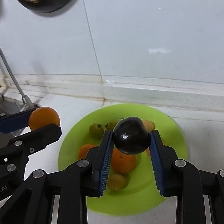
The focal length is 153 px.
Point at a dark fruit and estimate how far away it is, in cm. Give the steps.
Location: (131, 136)
Edges: (120, 120), (140, 153)
Size in pixels = sqrt((140 - 120)^2 + (153 - 120)^2) = 39 px
Actual size ≈ 2.9 cm
Depth = focal length * actual size / size in pixels = 153 * 2.9 / 39 = 11.4 cm
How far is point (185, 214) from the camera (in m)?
0.041
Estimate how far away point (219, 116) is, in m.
0.283
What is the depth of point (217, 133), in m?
0.252
